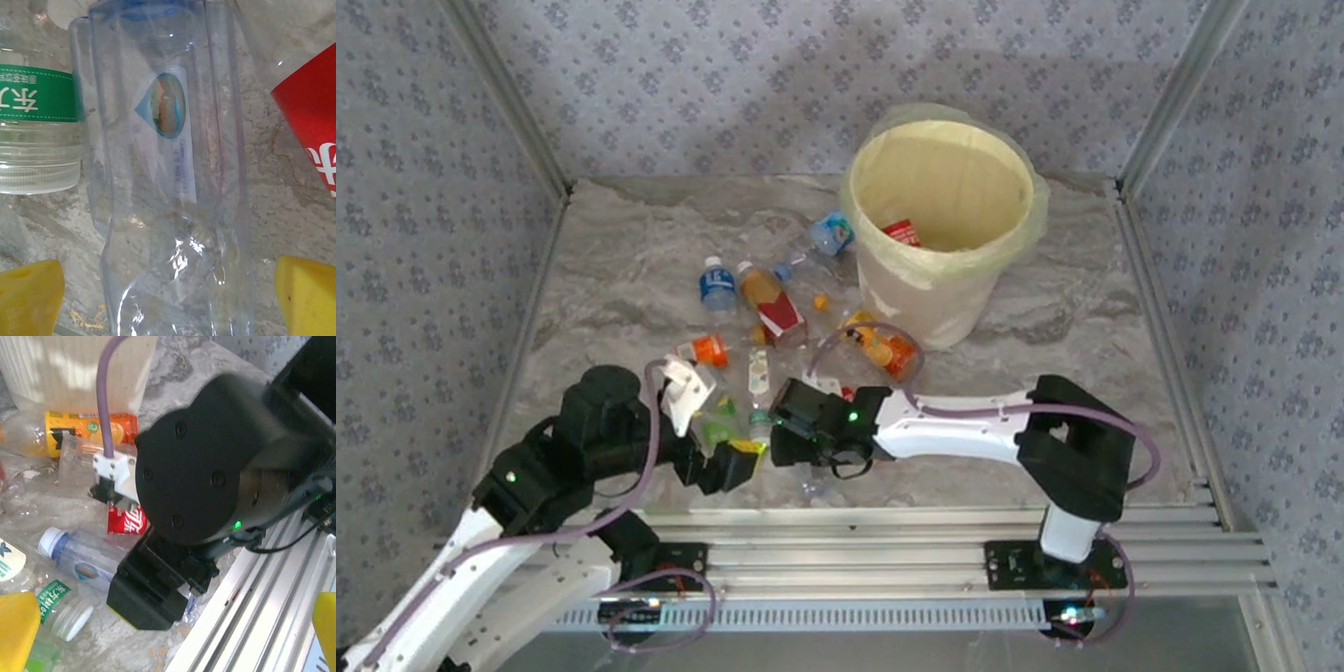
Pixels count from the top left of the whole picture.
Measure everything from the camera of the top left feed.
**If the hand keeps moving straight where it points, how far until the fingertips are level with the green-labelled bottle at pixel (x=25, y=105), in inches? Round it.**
1

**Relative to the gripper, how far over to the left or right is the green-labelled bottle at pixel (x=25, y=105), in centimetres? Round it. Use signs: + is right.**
-5

